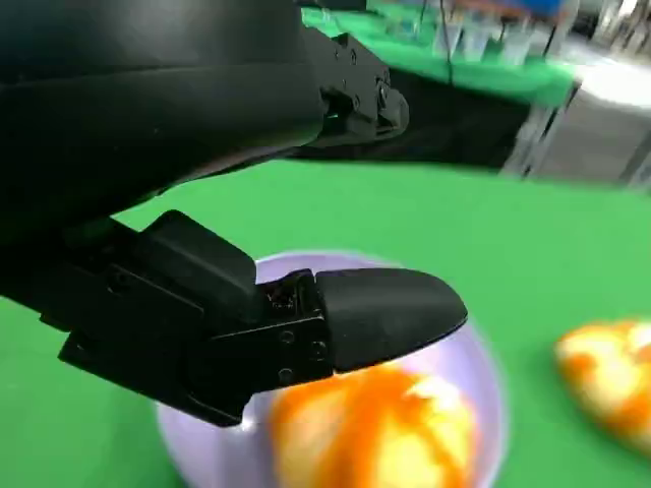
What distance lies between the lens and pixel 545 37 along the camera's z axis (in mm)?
973

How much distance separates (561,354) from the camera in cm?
26.5

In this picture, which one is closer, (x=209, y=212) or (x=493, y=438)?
(x=493, y=438)

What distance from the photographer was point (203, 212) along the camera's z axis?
15.36 inches

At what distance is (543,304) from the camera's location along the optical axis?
1.106ft

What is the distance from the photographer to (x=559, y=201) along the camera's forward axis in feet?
1.686

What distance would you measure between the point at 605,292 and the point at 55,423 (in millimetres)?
427

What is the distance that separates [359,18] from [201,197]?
839 millimetres

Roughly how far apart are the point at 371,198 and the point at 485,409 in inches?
10.88

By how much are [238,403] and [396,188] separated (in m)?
0.418

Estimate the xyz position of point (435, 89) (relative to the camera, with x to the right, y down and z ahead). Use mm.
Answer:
(223, -332, 848)

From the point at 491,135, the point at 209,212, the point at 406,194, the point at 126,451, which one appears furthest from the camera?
the point at 491,135

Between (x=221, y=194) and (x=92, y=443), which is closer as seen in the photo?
(x=92, y=443)

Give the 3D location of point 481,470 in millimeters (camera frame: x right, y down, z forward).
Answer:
(74, 112, 196)

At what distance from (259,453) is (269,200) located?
0.271 meters

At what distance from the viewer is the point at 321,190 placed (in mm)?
459

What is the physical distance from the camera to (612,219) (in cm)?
48.9

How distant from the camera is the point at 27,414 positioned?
8.21 inches

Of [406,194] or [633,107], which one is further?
[633,107]

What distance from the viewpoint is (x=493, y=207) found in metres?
0.474

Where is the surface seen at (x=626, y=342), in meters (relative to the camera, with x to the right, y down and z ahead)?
(0.192, 0.063, 0.257)

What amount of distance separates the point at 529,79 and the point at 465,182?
47.9cm

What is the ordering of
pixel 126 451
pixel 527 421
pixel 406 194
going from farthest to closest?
1. pixel 406 194
2. pixel 527 421
3. pixel 126 451
